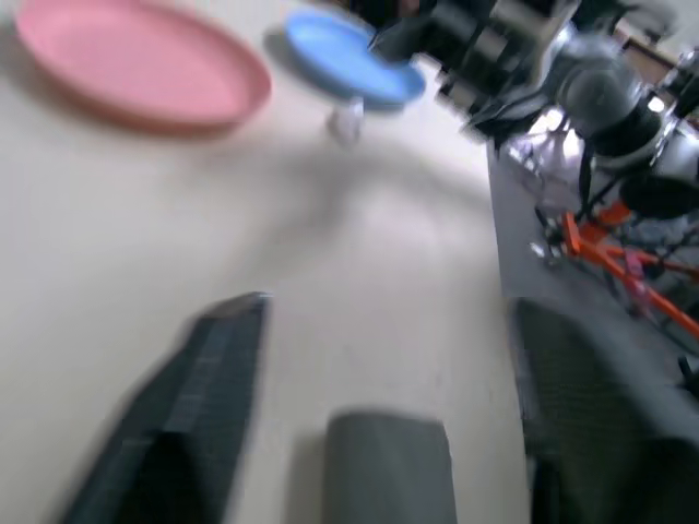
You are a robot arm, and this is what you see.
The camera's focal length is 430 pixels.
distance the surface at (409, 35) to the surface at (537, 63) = 85 millimetres
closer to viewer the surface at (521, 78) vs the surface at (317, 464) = the surface at (317, 464)
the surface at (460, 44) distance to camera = 280 millimetres
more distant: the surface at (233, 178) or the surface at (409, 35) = the surface at (233, 178)
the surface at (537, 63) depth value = 274 millimetres
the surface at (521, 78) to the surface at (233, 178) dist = 212 millimetres
